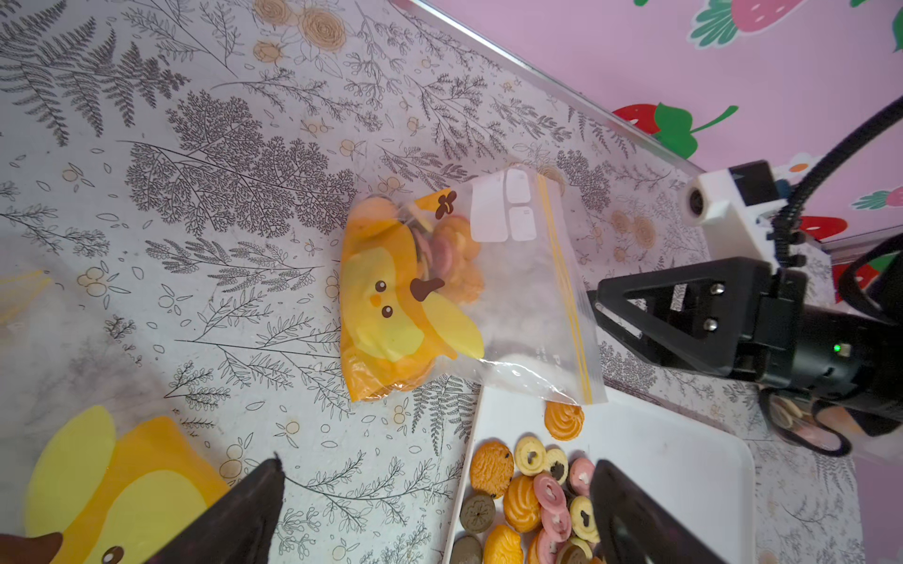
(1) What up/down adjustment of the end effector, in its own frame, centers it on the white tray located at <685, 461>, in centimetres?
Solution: 22.5 cm down
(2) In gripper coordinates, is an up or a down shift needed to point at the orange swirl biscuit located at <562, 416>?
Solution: Down
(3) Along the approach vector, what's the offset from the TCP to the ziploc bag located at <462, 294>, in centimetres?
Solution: 13.0 cm
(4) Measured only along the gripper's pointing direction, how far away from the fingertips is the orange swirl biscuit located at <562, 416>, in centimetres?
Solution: 14.8 cm
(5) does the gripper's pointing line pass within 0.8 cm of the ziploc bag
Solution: Nope
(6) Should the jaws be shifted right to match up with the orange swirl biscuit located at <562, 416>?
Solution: Yep
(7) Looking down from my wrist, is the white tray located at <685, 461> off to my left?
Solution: Nope
